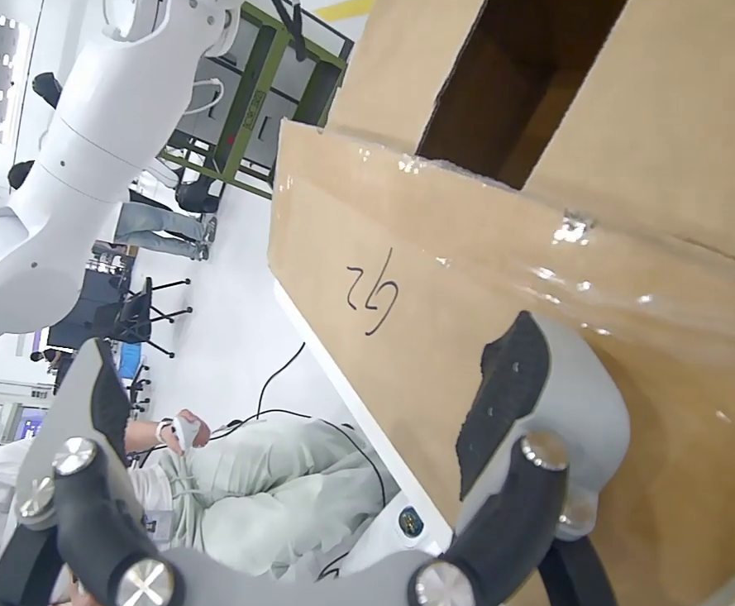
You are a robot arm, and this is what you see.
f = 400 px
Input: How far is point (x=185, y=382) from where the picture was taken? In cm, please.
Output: I'd estimate 297.9 cm.
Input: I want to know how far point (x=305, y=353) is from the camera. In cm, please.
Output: That's 177.9 cm.
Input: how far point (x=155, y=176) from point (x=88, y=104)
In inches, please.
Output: Around 133.3 in.
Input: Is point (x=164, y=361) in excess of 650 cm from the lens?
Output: no
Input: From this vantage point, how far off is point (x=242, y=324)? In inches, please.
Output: 94.6 in from the camera.
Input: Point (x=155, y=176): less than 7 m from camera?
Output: yes
